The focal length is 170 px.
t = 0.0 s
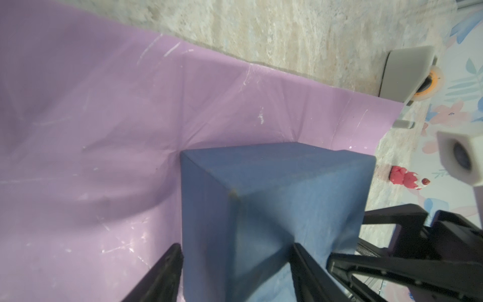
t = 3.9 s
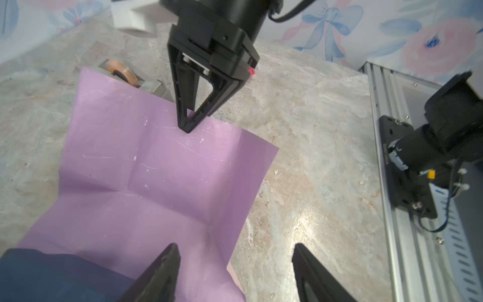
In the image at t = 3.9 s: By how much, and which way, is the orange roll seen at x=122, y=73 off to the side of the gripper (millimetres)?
left 180

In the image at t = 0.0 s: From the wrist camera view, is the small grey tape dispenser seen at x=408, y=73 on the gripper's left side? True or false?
false

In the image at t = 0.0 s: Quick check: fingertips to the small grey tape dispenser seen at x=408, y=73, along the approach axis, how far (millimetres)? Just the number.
215

